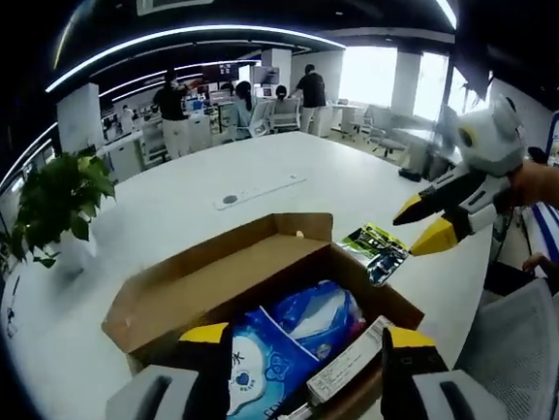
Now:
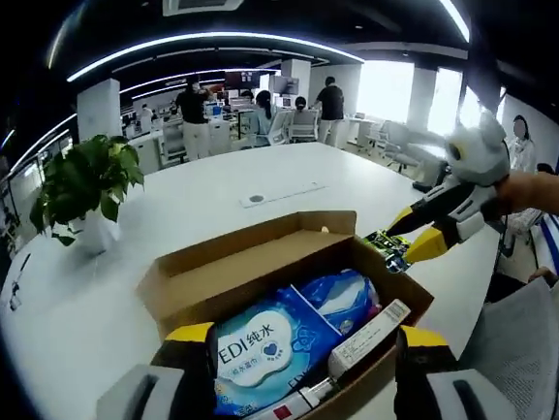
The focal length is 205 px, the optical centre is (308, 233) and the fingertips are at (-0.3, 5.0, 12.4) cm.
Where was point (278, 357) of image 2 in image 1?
[251, 387]
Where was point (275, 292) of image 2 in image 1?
[243, 315]
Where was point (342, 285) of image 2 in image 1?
[319, 301]
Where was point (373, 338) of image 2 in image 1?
[353, 365]
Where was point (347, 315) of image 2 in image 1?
[324, 338]
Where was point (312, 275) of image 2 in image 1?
[286, 291]
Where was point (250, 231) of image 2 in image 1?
[219, 240]
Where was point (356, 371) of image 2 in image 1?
[334, 402]
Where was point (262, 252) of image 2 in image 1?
[231, 265]
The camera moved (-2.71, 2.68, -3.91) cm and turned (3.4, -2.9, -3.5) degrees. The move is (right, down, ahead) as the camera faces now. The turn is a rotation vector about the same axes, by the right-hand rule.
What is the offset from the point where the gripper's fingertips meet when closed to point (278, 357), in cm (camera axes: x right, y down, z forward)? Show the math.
In image 1: (251, 387)
Lens distortion: too large to triangulate
Depth ≈ 19.1 cm
Right of the camera ≈ -3.2 cm
Down from the camera ≈ 13.4 cm
From the fingertips = (right, down, depth) - fingertips = (-3.2, 13.4, 19.1) - (-0.3, 5.0, 12.4) = (-2.9, 8.4, 6.7) cm
If I closed now, would that point be between the fingertips? no
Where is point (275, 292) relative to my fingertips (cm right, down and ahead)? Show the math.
In image 1: (243, 315)
Lens distortion: too large to triangulate
Depth ≈ 24.8 cm
Right of the camera ≈ -4.1 cm
Down from the camera ≈ 7.4 cm
From the fingertips = (right, down, depth) - fingertips = (-4.1, 7.4, 24.8) - (-0.3, 5.0, 12.4) = (-3.8, 2.4, 12.4) cm
If I closed now, would that point be between the fingertips? no
